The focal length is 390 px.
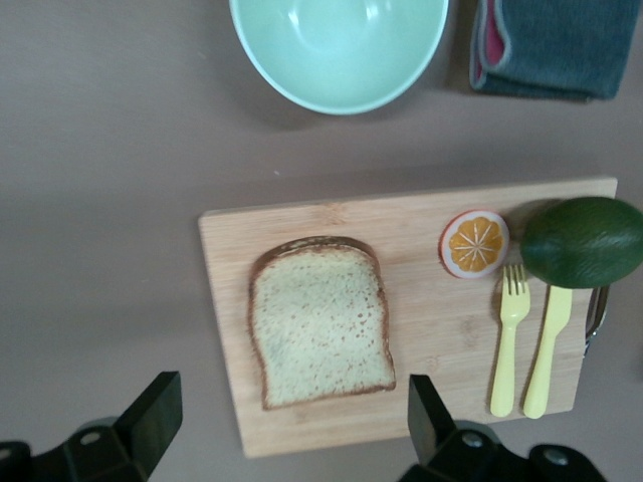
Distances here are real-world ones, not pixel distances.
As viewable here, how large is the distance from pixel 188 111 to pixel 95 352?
0.706 feet

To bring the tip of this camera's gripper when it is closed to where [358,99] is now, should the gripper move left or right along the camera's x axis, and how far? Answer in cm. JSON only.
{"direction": "right", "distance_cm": 3.2}

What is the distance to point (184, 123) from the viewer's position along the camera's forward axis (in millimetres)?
274

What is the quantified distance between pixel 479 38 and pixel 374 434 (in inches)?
13.63

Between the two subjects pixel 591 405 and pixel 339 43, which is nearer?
pixel 339 43

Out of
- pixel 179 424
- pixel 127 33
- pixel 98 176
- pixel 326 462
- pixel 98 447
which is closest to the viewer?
pixel 98 447

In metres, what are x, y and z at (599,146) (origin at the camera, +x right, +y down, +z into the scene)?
(0.223, -0.078, 0.311)

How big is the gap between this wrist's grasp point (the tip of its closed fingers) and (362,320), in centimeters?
15.0

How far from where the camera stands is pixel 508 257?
0.32 meters

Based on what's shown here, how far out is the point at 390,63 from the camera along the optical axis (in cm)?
24.2

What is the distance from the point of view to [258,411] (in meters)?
0.35

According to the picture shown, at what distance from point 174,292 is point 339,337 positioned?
13.8 centimetres

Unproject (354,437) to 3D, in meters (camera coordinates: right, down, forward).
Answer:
(0.029, 0.187, 0.371)

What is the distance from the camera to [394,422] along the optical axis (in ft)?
1.22

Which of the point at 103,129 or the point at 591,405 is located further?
the point at 591,405

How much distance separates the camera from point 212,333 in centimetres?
33.1

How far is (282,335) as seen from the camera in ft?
1.05

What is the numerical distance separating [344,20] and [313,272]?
178 millimetres

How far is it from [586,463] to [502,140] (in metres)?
0.26

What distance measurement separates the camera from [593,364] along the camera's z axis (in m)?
0.39

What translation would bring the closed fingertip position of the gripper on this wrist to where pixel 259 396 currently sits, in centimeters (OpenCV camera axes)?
(-4.6, 7.6, 18.0)

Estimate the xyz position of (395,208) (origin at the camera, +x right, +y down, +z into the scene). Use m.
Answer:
(0.054, -0.026, 0.297)

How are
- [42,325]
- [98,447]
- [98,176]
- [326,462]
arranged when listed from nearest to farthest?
[98,447] < [98,176] < [42,325] < [326,462]

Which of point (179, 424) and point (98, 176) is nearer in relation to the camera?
point (179, 424)

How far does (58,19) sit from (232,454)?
0.38m

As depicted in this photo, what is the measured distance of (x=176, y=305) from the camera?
0.32 meters

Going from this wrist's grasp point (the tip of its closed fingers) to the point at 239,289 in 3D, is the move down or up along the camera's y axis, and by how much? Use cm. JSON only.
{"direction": "up", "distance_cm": 2.3}
